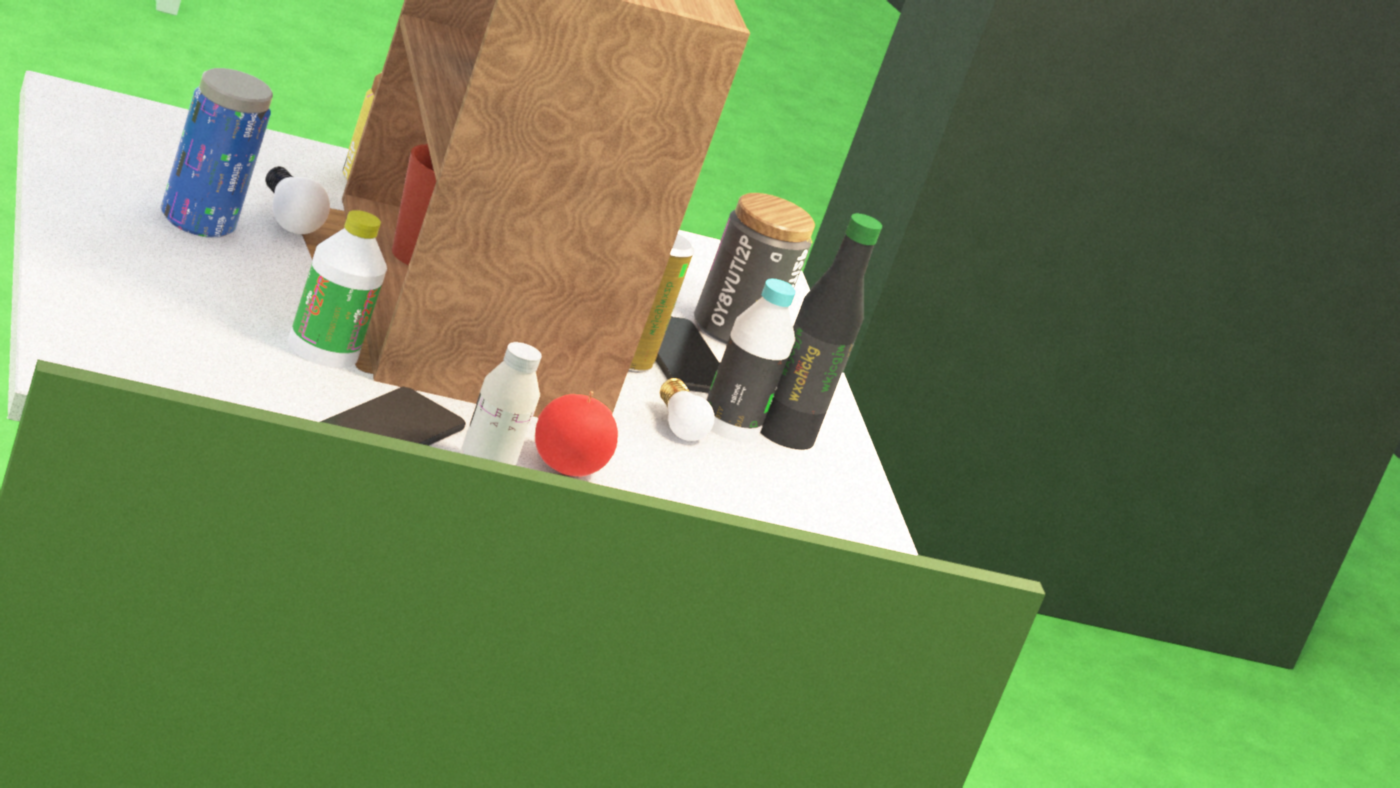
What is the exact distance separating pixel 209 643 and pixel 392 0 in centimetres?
404.5

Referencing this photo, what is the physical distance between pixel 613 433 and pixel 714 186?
11.062ft

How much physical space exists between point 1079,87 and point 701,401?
5.858ft

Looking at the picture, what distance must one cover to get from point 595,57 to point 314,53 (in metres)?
3.399

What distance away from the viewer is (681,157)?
315.3cm

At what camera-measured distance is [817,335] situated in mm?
3326

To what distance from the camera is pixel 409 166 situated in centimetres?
340.9

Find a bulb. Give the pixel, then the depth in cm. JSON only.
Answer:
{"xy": [297, 201], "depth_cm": 340.5}

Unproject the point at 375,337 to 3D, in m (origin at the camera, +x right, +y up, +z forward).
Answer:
(-0.298, 0.052, 3.267)

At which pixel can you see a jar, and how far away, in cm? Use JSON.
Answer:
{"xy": [752, 259], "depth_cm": 350.1}

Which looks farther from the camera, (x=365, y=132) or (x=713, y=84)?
(x=365, y=132)

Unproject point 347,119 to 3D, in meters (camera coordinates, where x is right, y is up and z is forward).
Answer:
(-0.613, 0.478, 6.197)

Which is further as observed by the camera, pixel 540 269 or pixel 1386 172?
pixel 1386 172

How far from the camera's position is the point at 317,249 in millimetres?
3184

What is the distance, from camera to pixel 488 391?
10.095ft

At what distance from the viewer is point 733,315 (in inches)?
138.80

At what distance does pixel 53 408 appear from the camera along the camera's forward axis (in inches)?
108.74

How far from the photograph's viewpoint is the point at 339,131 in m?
6.136

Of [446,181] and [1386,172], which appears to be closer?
[446,181]
